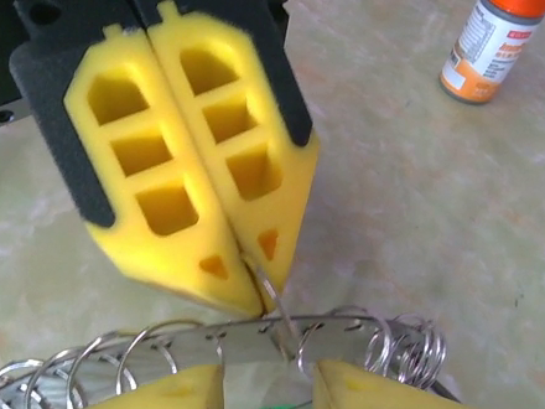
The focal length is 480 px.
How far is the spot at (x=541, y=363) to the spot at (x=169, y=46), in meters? Looks like 0.299 meters.
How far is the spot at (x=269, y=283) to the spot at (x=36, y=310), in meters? Looks like 0.212 meters.
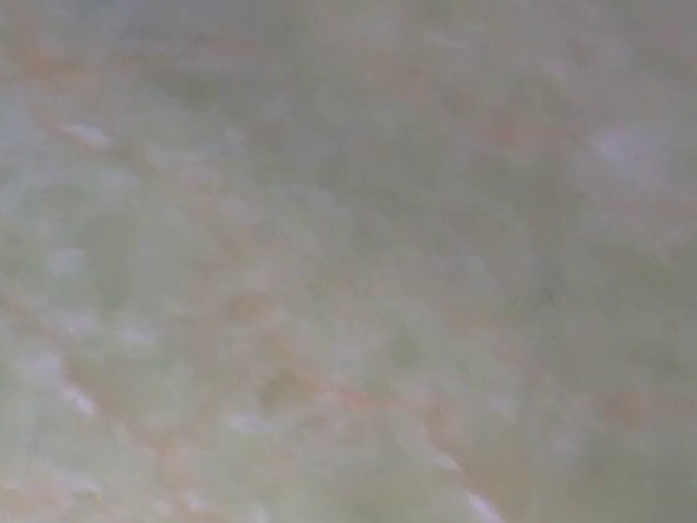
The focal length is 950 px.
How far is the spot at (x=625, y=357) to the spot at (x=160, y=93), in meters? Looks like 0.226 meters.
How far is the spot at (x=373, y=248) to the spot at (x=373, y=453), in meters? Looks like 0.081 meters.
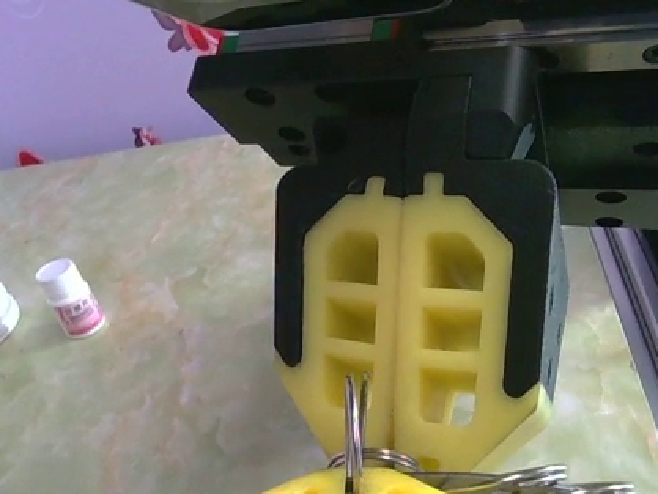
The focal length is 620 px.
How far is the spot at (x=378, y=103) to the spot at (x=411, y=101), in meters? Looks like 0.007 meters.
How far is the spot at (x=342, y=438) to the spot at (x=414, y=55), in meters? Looks like 0.072 meters.
